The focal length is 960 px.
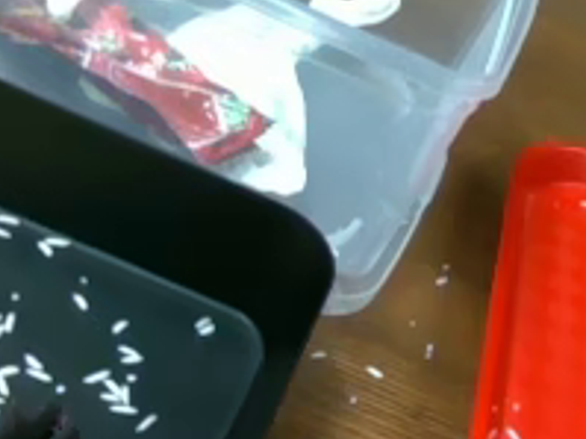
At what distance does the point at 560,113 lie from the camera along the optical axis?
50.6 centimetres

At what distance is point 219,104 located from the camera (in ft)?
1.106

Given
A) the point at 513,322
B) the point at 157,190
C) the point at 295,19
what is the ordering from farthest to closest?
1. the point at 513,322
2. the point at 157,190
3. the point at 295,19

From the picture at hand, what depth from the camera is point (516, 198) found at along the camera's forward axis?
419 millimetres

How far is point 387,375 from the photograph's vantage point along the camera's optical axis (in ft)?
1.099

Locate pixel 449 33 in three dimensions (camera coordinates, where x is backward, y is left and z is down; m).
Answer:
(-0.464, -0.075, -0.091)

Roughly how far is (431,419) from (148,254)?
107 mm

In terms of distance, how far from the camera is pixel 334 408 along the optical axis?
1.049ft

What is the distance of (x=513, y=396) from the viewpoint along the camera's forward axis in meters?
0.339

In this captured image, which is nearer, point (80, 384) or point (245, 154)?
point (80, 384)

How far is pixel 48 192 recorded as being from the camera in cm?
33.4

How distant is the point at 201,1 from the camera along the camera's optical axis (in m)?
0.292

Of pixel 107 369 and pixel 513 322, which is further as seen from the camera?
pixel 513 322

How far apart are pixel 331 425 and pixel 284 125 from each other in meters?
0.097

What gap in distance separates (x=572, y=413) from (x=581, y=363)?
1.05 inches

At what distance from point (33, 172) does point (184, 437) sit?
3.88 inches

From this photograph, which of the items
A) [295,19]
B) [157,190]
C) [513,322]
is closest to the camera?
[295,19]

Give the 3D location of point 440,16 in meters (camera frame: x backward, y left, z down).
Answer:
(-0.461, -0.070, -0.099)

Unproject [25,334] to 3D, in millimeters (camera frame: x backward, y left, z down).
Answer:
(-308, 73, 32)

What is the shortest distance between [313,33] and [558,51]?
320mm

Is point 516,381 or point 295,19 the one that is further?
point 516,381

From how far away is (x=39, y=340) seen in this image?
0.308 metres
